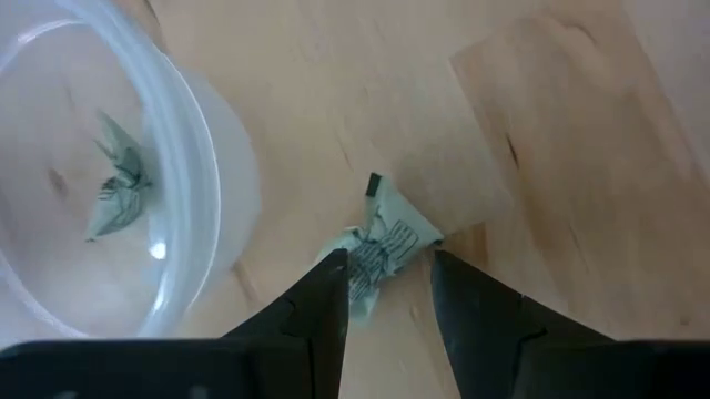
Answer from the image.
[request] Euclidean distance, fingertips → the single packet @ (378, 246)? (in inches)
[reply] 0.3 in
